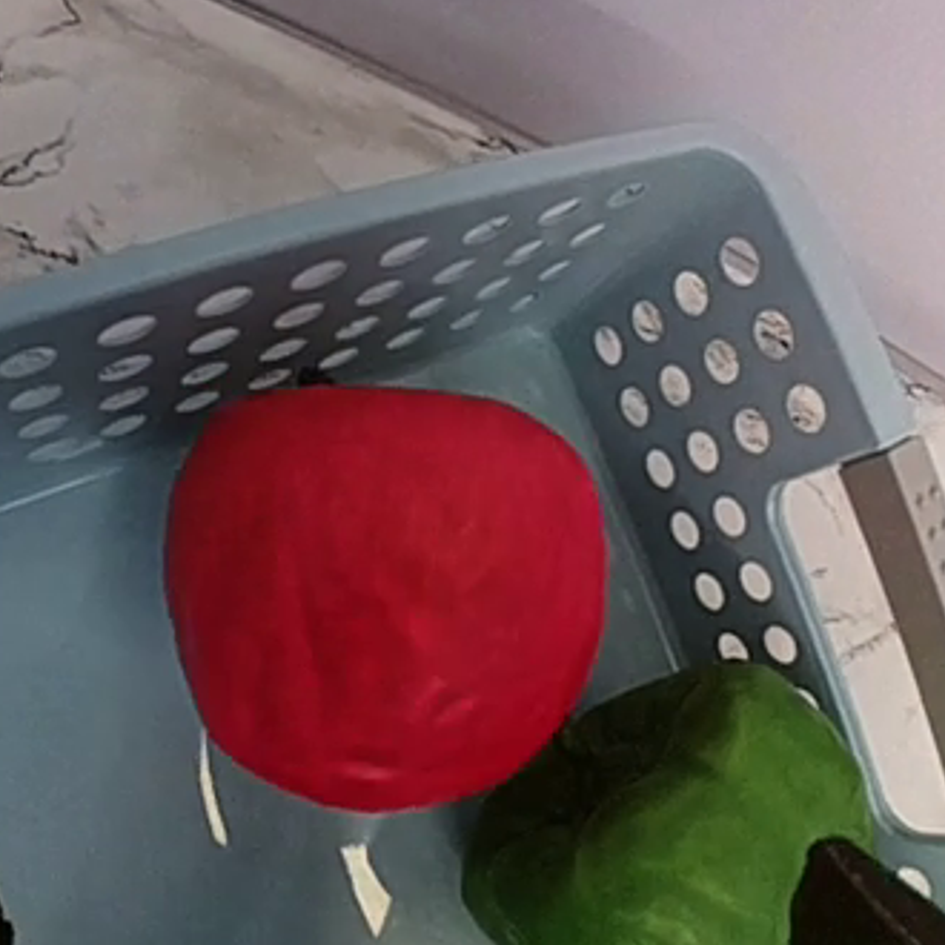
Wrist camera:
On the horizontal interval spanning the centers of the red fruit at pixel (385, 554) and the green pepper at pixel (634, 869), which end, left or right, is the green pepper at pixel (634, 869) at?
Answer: Right.
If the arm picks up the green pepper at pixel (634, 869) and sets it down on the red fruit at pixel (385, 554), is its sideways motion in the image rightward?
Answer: No.
